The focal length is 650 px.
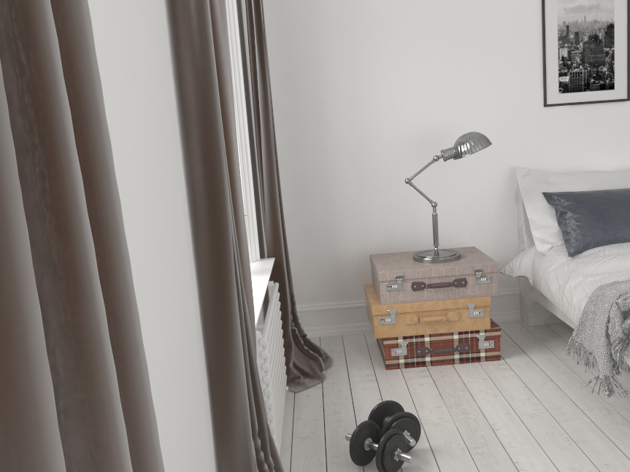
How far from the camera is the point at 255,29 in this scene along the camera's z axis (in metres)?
3.30

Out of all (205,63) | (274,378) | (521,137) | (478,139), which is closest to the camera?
(205,63)

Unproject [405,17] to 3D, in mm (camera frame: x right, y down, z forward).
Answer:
(551, -1328, 3921)

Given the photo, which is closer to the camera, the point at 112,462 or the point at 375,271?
the point at 112,462

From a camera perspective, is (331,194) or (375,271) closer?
(375,271)

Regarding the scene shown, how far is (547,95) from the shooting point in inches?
157

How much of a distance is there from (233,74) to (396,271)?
1.31m

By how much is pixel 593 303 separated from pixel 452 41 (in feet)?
6.23

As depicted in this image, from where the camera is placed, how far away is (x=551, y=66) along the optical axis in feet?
13.0

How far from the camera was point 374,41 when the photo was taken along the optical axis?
3.94 meters

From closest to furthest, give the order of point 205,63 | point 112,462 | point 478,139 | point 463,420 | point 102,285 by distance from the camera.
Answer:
point 112,462, point 102,285, point 205,63, point 463,420, point 478,139

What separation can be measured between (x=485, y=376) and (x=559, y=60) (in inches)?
79.6

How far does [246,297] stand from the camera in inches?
77.8

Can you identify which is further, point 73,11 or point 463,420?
point 463,420

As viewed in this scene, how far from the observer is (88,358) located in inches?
17.0

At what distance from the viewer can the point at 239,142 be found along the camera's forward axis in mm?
3222

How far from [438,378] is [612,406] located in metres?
0.85

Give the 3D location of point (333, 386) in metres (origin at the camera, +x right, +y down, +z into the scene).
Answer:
(0.10, 0.78, 3.37)

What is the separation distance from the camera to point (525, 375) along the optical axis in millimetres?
3298

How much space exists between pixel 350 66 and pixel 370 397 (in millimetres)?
1996

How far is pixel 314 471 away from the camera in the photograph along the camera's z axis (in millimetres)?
2538

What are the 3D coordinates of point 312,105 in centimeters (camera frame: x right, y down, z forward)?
(-2, -81, 400)

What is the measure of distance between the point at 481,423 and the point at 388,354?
2.61ft
